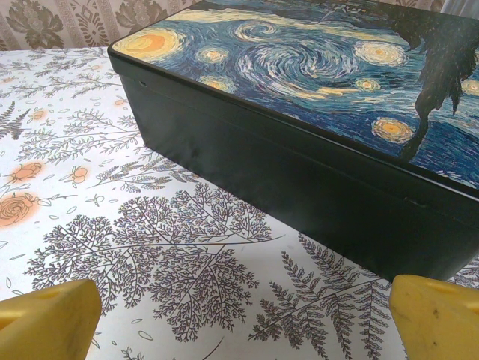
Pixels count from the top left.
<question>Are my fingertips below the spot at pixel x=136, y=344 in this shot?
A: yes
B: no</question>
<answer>B</answer>
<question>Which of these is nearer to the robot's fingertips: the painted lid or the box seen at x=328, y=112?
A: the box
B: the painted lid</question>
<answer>A</answer>
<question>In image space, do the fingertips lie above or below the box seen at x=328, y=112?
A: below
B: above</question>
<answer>A</answer>
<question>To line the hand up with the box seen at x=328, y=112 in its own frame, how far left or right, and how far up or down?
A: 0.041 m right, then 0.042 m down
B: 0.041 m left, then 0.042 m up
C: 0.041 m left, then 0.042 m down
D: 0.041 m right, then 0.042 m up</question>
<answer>D</answer>
